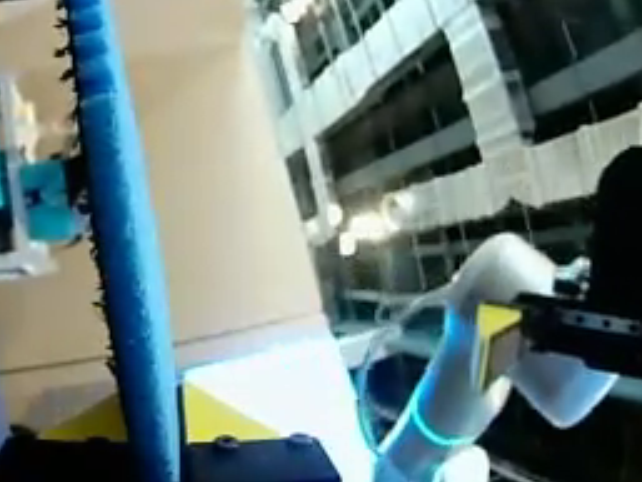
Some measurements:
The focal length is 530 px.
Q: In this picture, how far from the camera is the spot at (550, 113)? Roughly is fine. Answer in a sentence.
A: It's roughly 16 feet from the lens.
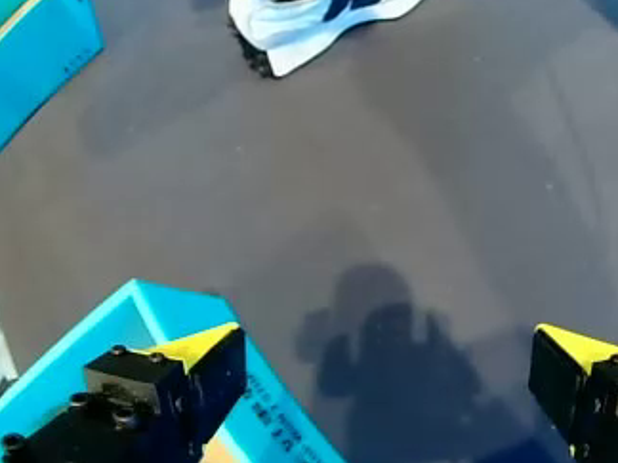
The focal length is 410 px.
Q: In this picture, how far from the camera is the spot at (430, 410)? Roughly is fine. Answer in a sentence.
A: It's roughly 1 foot from the lens.
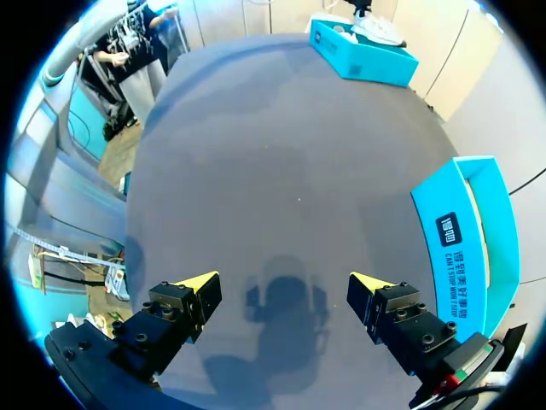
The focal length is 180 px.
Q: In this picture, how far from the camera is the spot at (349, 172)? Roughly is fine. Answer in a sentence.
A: It's roughly 1 foot from the lens.
